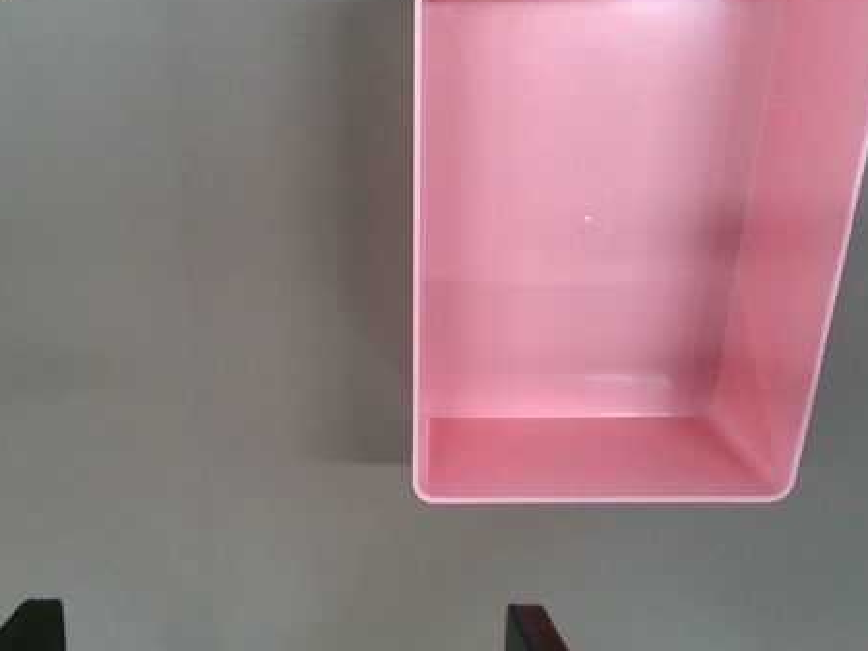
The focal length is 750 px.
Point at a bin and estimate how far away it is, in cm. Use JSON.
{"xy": [841, 227], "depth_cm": 40.6}
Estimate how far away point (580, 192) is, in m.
0.505
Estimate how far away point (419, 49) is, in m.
0.385
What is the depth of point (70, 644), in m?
0.674
